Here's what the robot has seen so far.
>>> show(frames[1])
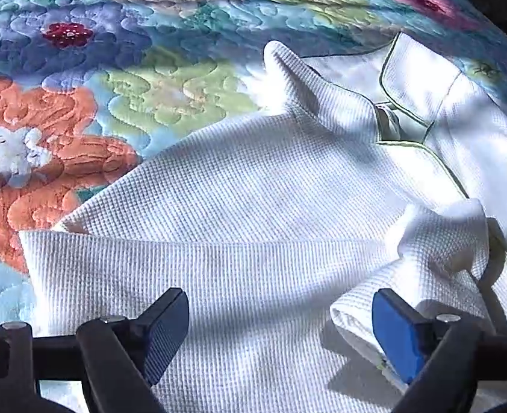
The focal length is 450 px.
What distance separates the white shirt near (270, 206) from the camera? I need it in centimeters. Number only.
28.0
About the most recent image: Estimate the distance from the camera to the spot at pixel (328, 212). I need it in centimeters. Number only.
28.4
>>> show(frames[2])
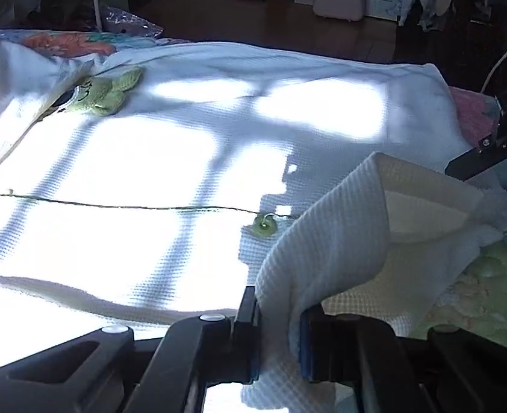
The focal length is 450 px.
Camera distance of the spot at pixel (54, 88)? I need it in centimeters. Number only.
41.1
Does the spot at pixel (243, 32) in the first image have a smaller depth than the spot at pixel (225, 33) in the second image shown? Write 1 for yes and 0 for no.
1
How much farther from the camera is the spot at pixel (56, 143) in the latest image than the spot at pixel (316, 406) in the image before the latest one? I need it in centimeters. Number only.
14.7
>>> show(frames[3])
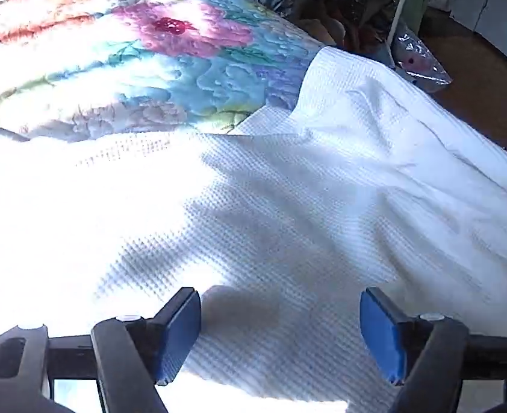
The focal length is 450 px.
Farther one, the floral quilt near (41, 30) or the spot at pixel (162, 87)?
floral quilt near (41, 30)
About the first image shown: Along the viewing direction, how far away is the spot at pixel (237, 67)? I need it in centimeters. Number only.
38.6
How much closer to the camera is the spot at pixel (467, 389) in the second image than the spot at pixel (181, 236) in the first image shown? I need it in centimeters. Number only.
18.8
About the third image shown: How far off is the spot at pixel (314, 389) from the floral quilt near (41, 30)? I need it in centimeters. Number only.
44.2
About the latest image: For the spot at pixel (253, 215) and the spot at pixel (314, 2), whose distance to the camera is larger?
spot at pixel (314, 2)
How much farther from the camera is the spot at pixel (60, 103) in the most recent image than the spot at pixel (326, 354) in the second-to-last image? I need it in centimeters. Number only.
22.3
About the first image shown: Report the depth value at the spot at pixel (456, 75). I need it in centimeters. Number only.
37.8
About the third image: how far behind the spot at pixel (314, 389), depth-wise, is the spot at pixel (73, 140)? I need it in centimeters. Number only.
14.6
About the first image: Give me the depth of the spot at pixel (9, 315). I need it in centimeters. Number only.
20.7
